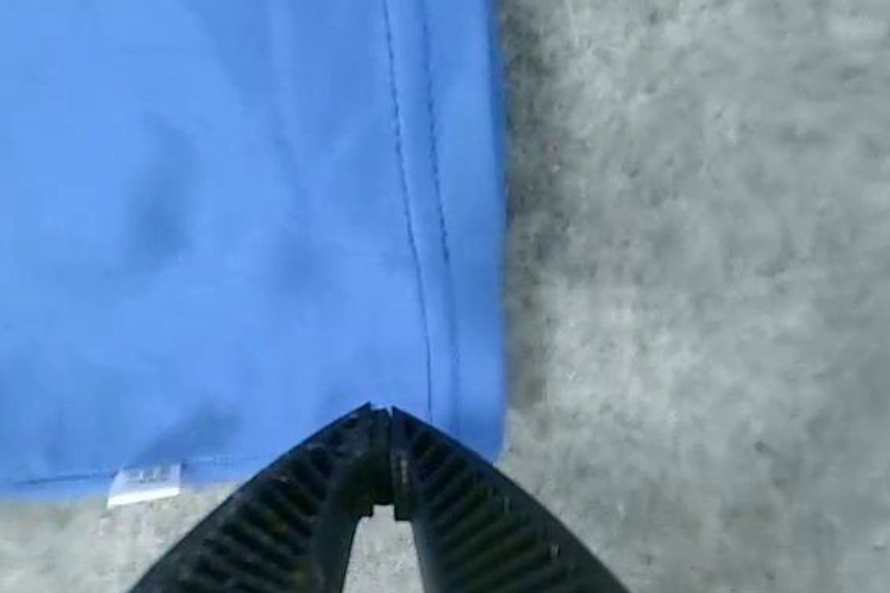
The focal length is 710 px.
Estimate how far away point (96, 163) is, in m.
0.15
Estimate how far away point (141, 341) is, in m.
0.16
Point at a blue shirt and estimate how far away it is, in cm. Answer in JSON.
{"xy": [197, 205], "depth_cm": 14.9}
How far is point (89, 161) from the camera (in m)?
0.15
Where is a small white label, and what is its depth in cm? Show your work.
Location: (146, 484)
Edges: (108, 490), (181, 477)
Apparent size = sqrt((181 - 108)^2 + (490 - 477)^2) = 74 px
True size: about 1.9 cm
Distance = focal length * true size / apparent size = 710 * 1.9 / 74 = 18.2 cm
